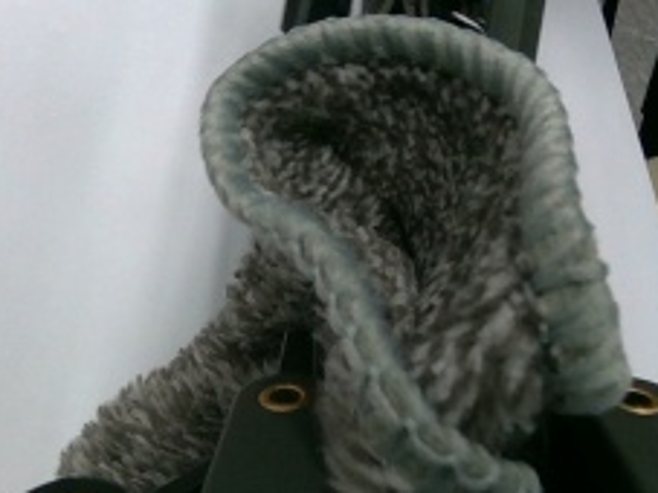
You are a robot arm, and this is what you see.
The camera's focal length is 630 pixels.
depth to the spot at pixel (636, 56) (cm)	115.7
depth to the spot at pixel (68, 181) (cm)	26.5
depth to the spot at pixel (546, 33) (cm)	30.4
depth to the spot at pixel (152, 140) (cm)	27.5
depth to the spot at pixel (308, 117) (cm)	9.7
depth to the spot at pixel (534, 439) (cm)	7.0
